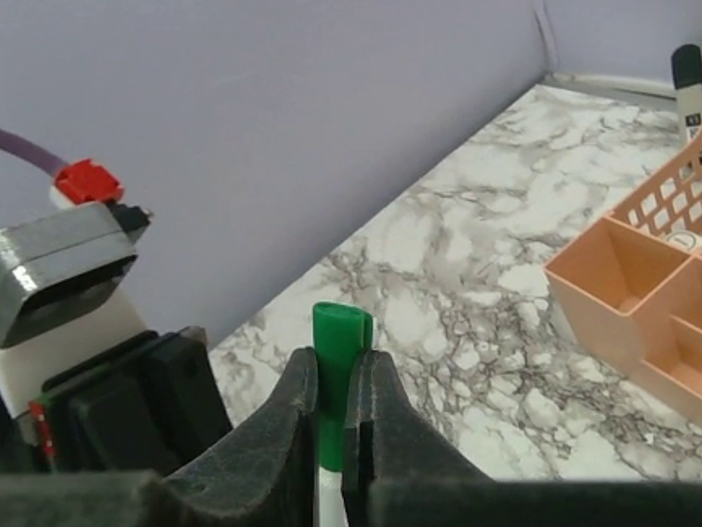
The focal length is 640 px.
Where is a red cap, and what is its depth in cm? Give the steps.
Pixel: (86, 182)
Edge pixels: (54, 183), (115, 179)
Span in pixels = √((115 - 54)² + (183 - 179)²) = 61 px
Physical span ≈ 2.1 cm
Depth = focal length · physical span / span in pixels = 640 · 2.1 / 61 = 22.0 cm
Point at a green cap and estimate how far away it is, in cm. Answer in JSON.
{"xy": [342, 328], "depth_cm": 13.9}
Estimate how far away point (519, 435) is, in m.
0.48
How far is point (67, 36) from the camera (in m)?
0.61
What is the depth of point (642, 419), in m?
0.44
